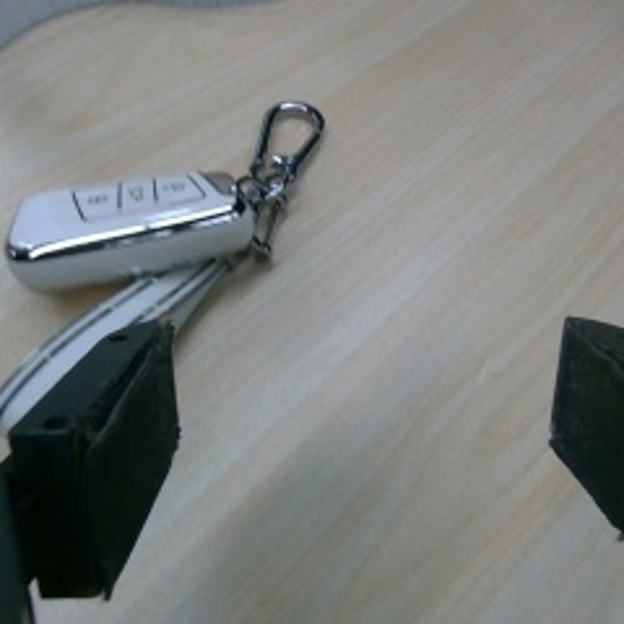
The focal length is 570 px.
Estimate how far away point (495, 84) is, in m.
0.223
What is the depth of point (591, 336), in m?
0.087
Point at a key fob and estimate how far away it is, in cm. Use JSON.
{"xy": [118, 230], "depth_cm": 15.1}
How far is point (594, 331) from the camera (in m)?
0.089
